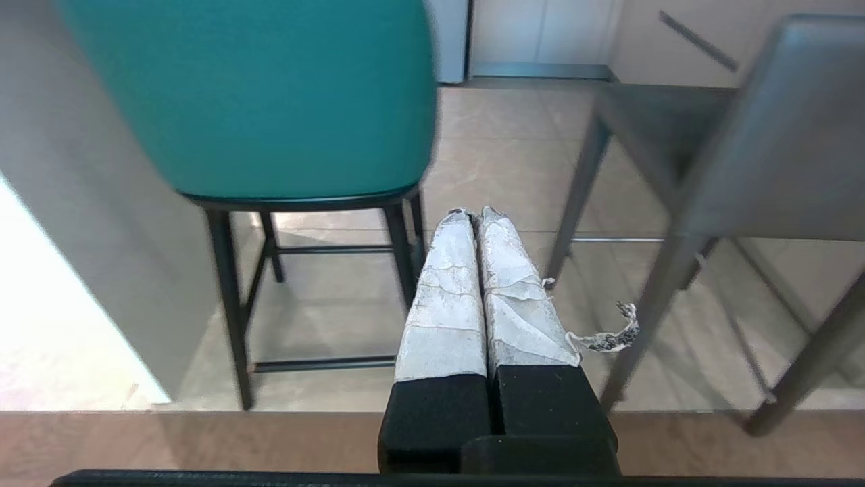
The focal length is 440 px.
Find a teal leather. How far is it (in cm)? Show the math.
Pixel: (272, 92)
Opposite edges: (113, 99), (436, 99)
Span in the image = 436 − 113 = 323 px
Actual span ≈ 34.5 cm
Distance = focal length × actual span / span in the image = 440 × 34.5 / 323 = 47.0 cm
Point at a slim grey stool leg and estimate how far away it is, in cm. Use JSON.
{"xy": [839, 335], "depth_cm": 70.2}
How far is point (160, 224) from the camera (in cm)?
88.4
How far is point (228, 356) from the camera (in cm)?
101.8
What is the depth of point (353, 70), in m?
0.44
